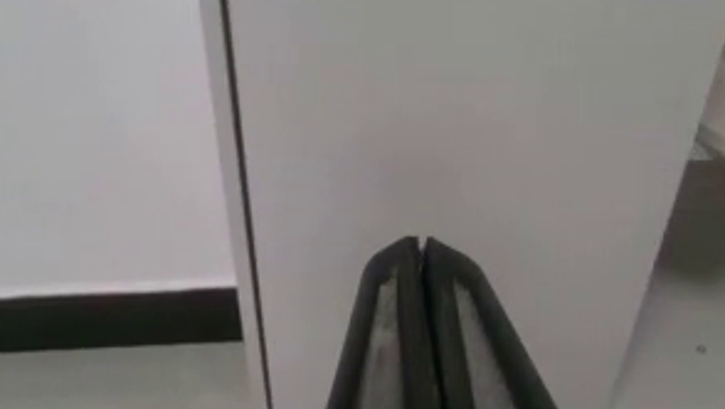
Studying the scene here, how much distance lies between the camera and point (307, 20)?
1.285ft

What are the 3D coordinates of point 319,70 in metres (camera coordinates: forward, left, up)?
(0.408, 0.022, 0.065)

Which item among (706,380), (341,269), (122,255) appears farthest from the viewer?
(122,255)

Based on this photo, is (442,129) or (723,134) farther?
(723,134)

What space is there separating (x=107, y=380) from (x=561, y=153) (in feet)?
1.942

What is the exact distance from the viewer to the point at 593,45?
1.390 feet

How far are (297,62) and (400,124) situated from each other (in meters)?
0.066

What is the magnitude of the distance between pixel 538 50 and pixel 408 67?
2.64 inches

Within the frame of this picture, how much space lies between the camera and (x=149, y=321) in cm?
87.2

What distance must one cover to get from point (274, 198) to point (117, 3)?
0.328m

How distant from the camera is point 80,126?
2.449 ft

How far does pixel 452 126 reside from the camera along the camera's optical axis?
43.9cm

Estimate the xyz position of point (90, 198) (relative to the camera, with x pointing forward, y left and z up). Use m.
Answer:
(0.791, 0.266, 0.005)

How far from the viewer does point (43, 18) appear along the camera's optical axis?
0.688m

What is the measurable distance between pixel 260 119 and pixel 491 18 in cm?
12.4

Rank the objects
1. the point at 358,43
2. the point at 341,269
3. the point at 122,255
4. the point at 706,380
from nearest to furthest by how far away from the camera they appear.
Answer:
the point at 358,43
the point at 341,269
the point at 706,380
the point at 122,255

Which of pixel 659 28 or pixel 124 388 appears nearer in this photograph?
pixel 659 28

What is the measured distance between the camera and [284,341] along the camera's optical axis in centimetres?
51.2

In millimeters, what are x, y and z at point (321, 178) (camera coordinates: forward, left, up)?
(445, 23, 13)

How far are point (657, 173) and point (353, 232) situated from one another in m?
0.180

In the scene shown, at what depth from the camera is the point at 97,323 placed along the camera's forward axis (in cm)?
86.8

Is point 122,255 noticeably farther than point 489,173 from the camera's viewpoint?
Yes

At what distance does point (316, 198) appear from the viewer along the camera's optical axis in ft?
1.481
